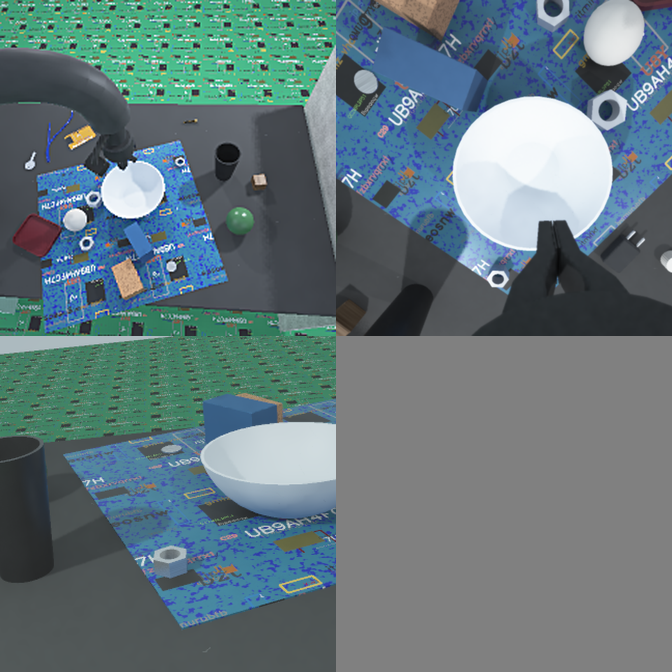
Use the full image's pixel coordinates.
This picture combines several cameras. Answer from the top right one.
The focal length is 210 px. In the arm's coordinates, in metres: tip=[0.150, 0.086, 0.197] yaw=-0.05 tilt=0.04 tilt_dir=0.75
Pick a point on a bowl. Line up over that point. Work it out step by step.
Bowl: at (531, 170)
Where the gripper would land: (535, 168)
Gap right in the image ≈ -0.006 m
Gap up in the image ≈ -0.003 m
Image right, in the arm's axes = (cos(yaw), sin(yaw)) = (cos(-0.05), sin(-0.05)) = (0.999, -0.050)
Image up, in the arm's axes = (-sin(yaw), cos(yaw)) = (0.050, 0.999)
Move = gap right × image right + gap up × image up = -0.006 × (0.999, -0.050) + (-0.003) × (0.050, 0.999) = (-0.006, -0.003) m
Target = tip + move = (0.150, 0.086) + (-0.006, -0.003) = (0.144, 0.083) m
Length of the move = √((-0.006)² + (-0.003)²) = 0.007 m
Already lined up (within 0.02 m)? 0.007 < 0.02, so yes
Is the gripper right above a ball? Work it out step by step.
Ball: at (614, 32)
Where the gripper would land: (535, 168)
Gap right in the image ≈ 0.070 m
Gap up in the image ≈ 0.134 m
Image right, in the arm's axes = (cos(yaw), sin(yaw)) = (cos(-0.05), sin(-0.05)) = (0.999, -0.050)
Image up, in the arm's axes = (-sin(yaw), cos(yaw)) = (0.050, 0.999)
Move = gap right × image right + gap up × image up = 0.070 × (0.999, -0.050) + 0.134 × (0.050, 0.999) = (0.077, 0.130) m
Target = tip + move = (0.150, 0.086) + (0.077, 0.130) = (0.227, 0.216) m
Length of the move = √(0.077² + 0.130²) = 0.151 m
Lined up (within 0.02 m)? 0.151 ≥ 0.02, so no
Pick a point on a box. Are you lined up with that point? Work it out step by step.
Box: at (428, 71)
Where the gripper would land: (535, 168)
Gap right in the image ≈ -0.093 m
Gap up in the image ≈ 0.102 m
Image right, in the arm's axes = (cos(yaw), sin(yaw)) = (cos(-0.05), sin(-0.05)) = (0.999, -0.050)
Image up, in the arm's axes = (-sin(yaw), cos(yaw)) = (0.050, 0.999)
Move = gap right × image right + gap up × image up = -0.093 × (0.999, -0.050) + 0.102 × (0.050, 0.999) = (-0.088, 0.107) m
Target = tip + move = (0.150, 0.086) + (-0.088, 0.107) = (0.062, 0.193) m
Length of the move = √((-0.088)² + 0.107²) = 0.139 m
Lined up (within 0.02 m)? 0.139 ≥ 0.02, so no
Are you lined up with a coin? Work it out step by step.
Coin: at (366, 81)
Where the gripper would land: (535, 168)
Gap right in the image ≈ -0.187 m
Gap up in the image ≈ 0.106 m
Image right, in the arm's axes = (cos(yaw), sin(yaw)) = (cos(-0.05), sin(-0.05)) = (0.999, -0.050)
Image up, in the arm's axes = (-sin(yaw), cos(yaw)) = (0.050, 0.999)
Move = gap right × image right + gap up × image up = -0.187 × (0.999, -0.050) + 0.106 × (0.050, 0.999) = (-0.182, 0.115) m
Target = tip + move = (0.150, 0.086) + (-0.182, 0.115) = (-0.032, 0.201) m
Length of the move = √((-0.182)² + 0.115²) = 0.215 m
Lined up (within 0.02 m)? 0.215 ≥ 0.02, so no
